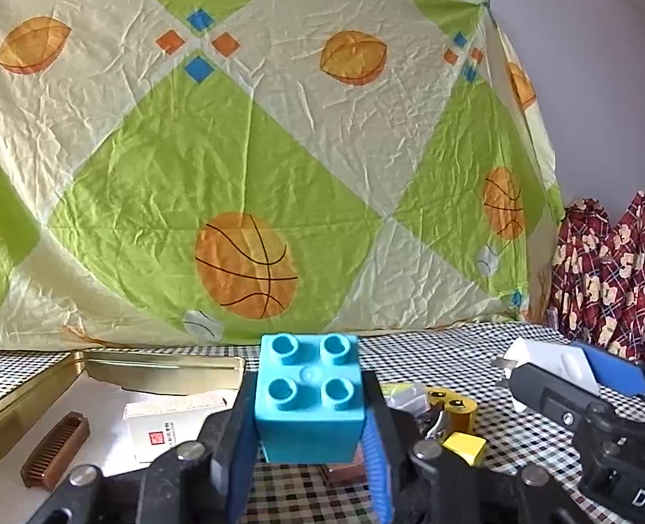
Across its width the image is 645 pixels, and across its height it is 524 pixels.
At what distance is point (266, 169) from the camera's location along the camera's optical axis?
52.8 cm

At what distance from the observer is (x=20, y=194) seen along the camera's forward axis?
1.304ft

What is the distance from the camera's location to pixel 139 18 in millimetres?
433

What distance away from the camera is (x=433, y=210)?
25.37 inches

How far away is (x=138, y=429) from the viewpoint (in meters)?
0.21

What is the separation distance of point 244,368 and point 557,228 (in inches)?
34.87

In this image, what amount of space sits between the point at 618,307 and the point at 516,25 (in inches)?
31.53

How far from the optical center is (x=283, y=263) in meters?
0.55

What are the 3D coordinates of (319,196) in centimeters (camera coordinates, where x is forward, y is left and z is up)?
(56.1, 0.5, 10.3)

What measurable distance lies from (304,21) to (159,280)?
502mm

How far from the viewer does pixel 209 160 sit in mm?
496

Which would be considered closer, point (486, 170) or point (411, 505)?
point (411, 505)

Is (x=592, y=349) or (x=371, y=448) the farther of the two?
(x=592, y=349)

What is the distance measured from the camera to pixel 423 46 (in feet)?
2.09

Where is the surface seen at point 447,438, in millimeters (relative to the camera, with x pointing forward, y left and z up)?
(243, -98, -134)

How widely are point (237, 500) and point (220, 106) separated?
53.6 cm

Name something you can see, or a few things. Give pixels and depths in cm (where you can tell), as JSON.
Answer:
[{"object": "clear case", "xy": [403, 392]}, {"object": "blue toy brick", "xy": [309, 395], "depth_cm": 9.7}, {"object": "brown comb", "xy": [55, 451], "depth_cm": 17.9}]

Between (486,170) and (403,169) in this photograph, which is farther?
(486,170)
